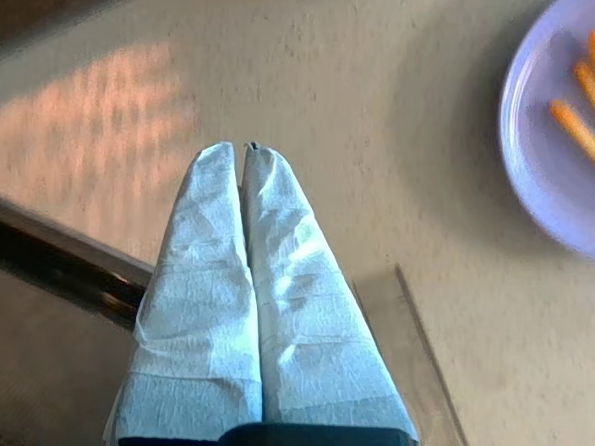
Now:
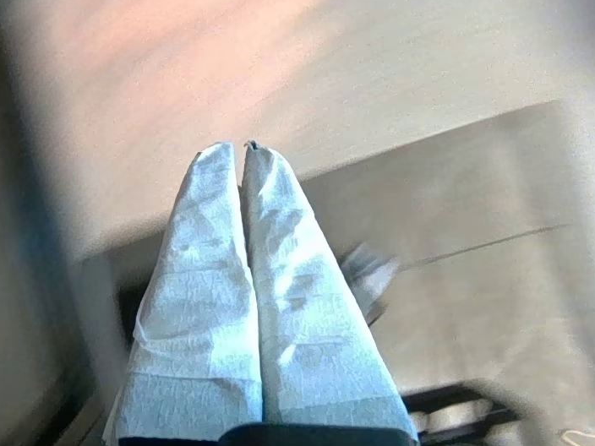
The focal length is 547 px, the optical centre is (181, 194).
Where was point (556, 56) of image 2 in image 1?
[412, 215]
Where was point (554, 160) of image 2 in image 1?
[415, 310]
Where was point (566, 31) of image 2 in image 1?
[421, 193]
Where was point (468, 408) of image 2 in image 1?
out of view
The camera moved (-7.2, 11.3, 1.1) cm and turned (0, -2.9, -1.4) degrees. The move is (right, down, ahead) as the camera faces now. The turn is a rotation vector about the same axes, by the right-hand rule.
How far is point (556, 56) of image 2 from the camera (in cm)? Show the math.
Match in image 1: (412, 215)
Lens distortion: too large to triangulate
Estimated depth ~ 36.7 cm
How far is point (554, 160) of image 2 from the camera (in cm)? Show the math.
Match in image 1: (415, 310)
Lens distortion: small
With the camera's turn undone = (415, 310) rotated by (0, 2.9, 1.4) degrees = (445, 319)
Parallax in y = 319 - 160 = 159 px
Pixels from centre = 319 - 194 = 125 px
Depth = (focal length * move down - pixels from centre * move ahead) / parallax = (547 * 11.3 - 125 * 1.1) / 159 = (6181.1 - 137.5) / 159 = 6043.6 / 159 = 38.0 cm
